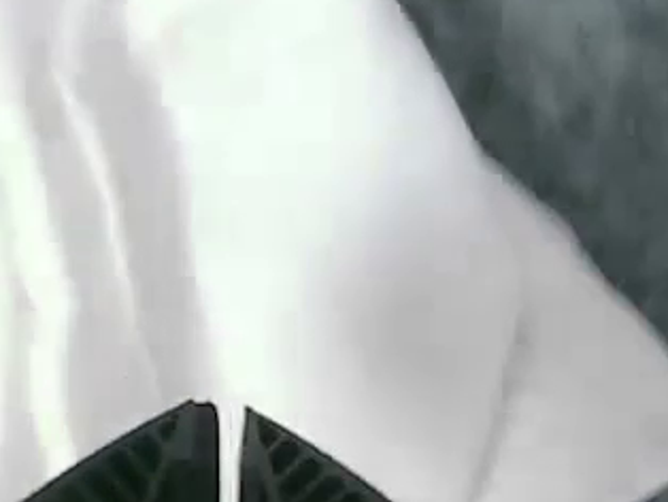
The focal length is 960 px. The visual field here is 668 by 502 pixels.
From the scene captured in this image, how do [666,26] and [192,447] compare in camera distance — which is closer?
[192,447]

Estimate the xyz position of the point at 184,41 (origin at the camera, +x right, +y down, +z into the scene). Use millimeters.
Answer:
(-27, -37, 170)

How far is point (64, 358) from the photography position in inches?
7.29

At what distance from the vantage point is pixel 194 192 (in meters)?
0.177

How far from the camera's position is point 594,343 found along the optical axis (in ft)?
0.623

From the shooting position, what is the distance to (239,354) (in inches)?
7.30

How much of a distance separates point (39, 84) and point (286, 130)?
0.045 m

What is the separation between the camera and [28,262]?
0.587ft

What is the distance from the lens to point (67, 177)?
6.89 inches

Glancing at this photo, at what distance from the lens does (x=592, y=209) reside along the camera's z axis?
18.6 centimetres

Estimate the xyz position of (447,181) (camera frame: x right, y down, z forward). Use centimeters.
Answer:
(2.1, -1.3, 17.8)

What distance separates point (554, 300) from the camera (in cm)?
18.7

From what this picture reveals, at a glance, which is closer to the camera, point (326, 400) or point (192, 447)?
point (192, 447)

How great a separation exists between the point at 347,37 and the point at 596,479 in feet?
0.330

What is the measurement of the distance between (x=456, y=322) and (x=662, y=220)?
4.4cm

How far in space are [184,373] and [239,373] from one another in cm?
1.1

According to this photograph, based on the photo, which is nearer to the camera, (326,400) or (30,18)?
(30,18)

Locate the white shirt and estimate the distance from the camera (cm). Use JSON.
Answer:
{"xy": [160, 149], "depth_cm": 17.5}
